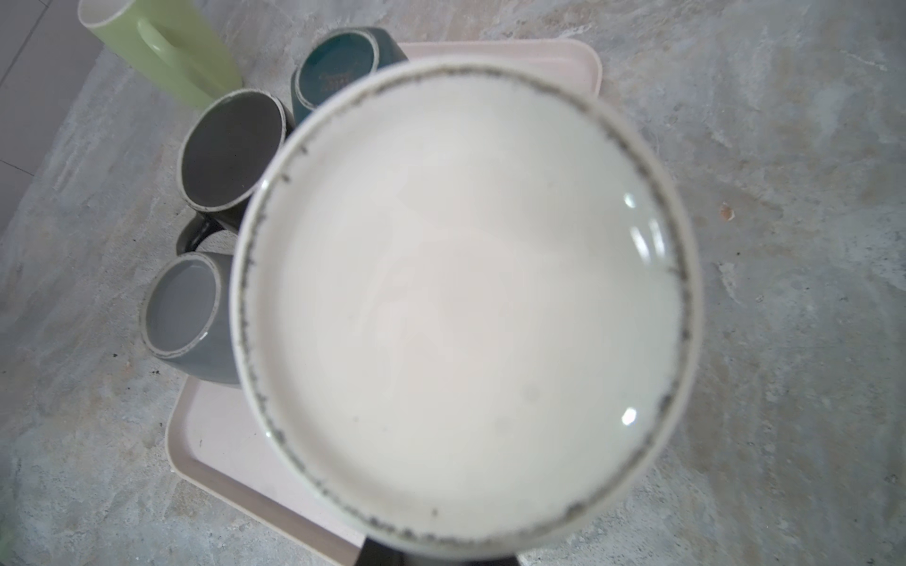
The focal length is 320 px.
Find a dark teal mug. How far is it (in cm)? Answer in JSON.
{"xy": [354, 52], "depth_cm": 16.1}
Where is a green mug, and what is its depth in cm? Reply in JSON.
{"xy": [158, 34], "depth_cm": 27.2}
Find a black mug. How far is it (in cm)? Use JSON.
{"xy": [234, 140], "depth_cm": 19.6}
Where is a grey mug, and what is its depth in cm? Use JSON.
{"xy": [184, 319], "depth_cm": 16.7}
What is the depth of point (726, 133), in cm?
22.1
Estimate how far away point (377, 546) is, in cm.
6.8
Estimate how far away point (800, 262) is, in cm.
19.2
